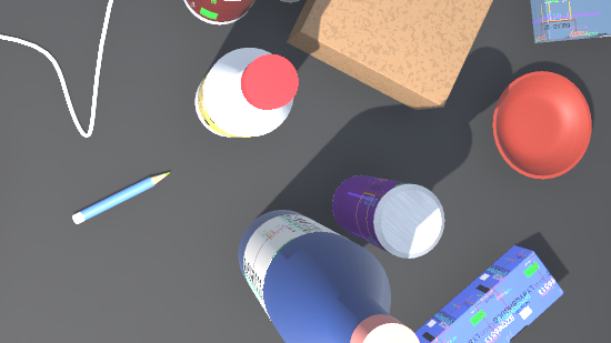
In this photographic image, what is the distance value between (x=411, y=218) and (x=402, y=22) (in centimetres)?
16.5

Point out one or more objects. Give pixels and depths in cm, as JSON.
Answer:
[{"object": "can", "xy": [390, 214], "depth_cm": 51.1}]

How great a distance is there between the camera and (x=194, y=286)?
0.620 meters

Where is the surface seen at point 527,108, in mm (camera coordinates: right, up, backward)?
(205, 59, -670)

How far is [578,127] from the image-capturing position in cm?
67.0

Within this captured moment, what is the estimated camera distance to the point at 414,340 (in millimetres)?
341

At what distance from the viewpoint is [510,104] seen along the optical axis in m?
0.665

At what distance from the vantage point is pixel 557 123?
67.6 cm

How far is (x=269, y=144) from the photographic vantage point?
627 mm

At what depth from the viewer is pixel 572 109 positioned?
670 mm

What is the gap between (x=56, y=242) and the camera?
596 millimetres

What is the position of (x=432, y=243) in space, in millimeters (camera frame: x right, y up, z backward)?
(90, -51, -519)
